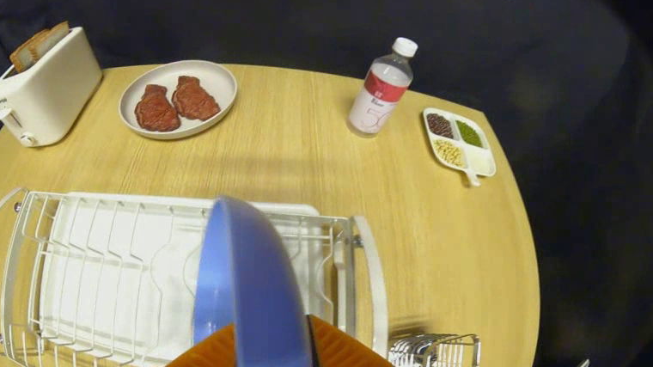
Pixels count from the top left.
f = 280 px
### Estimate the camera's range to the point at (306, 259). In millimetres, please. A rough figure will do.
about 311 millimetres

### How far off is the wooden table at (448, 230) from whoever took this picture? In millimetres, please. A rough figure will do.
about 387 millimetres

